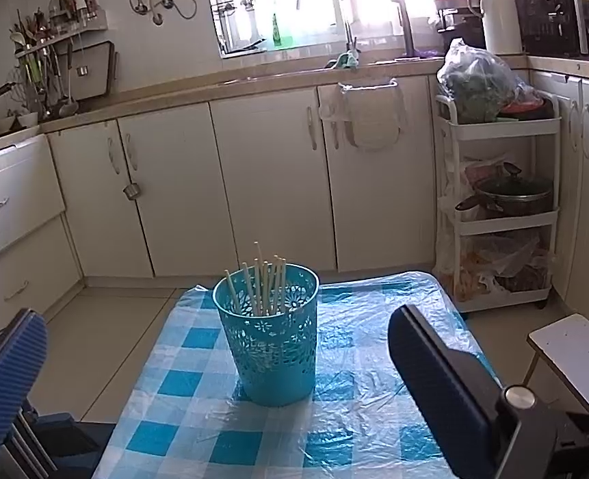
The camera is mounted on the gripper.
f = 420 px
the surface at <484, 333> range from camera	3.9 feet
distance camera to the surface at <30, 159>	4.4 feet
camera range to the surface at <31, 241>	4.5 feet
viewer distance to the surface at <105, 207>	5.1 feet
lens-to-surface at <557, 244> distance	3.8 feet
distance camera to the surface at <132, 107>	4.5 feet
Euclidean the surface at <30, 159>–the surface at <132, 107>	1.5 feet
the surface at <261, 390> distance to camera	1.7 feet
